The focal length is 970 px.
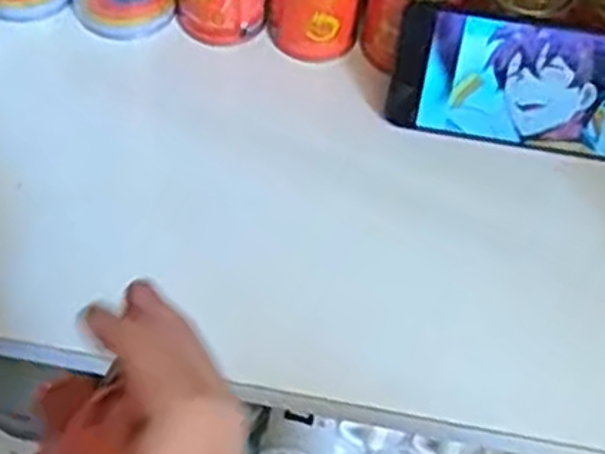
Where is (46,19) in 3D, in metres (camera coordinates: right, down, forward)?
(-0.162, -0.131, 0.602)

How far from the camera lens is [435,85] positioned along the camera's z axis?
54.9 centimetres

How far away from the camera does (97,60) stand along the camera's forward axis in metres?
0.617

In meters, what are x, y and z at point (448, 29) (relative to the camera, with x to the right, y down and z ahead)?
(0.081, -0.110, 0.534)

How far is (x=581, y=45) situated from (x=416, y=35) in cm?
9.0

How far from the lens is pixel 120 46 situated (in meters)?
0.626

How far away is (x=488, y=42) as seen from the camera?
537 millimetres

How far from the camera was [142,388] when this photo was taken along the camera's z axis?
24.8 centimetres

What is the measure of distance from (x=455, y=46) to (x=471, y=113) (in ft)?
0.139

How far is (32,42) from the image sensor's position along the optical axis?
59.8 cm

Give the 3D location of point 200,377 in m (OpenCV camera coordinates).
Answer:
(-0.026, 0.038, 0.251)

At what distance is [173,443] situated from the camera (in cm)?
23.9

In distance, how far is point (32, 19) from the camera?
59.6 centimetres

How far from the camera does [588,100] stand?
0.546 metres

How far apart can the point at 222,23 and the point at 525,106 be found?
18.6 centimetres

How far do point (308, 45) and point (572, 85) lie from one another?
0.516 ft
